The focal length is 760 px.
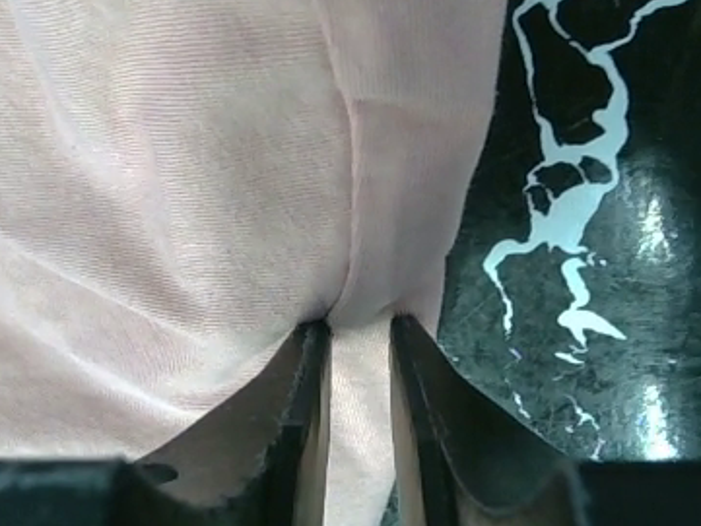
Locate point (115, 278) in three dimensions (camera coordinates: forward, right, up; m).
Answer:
(0.153, -0.047, -0.003)

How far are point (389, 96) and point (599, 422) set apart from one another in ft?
0.316

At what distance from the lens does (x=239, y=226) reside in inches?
5.33

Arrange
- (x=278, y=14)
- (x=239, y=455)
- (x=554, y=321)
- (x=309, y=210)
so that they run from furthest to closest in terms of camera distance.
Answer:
(x=554, y=321), (x=309, y=210), (x=278, y=14), (x=239, y=455)

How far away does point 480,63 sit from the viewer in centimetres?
12.2

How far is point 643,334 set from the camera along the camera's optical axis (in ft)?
0.508

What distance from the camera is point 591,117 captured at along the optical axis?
5.13 inches

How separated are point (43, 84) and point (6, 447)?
0.117m

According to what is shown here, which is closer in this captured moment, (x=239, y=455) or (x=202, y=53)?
(x=239, y=455)

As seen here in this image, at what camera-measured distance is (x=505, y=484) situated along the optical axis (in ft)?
0.236

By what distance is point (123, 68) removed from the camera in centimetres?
12.3

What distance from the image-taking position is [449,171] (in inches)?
5.27

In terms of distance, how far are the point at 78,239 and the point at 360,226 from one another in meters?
0.057

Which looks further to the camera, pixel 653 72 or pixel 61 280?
pixel 61 280

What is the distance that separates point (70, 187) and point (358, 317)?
0.198 ft

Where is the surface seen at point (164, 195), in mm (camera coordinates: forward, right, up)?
(135, -33, 12)

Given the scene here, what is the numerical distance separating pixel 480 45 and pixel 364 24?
20mm

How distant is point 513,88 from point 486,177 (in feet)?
0.063

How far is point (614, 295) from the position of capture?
15.1cm

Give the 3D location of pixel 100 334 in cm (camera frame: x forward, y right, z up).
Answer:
(17.5, -5.7, -1.6)

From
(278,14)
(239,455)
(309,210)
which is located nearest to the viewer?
(239,455)

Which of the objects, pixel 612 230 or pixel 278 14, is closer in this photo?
pixel 278 14

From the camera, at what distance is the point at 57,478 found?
3.5 centimetres
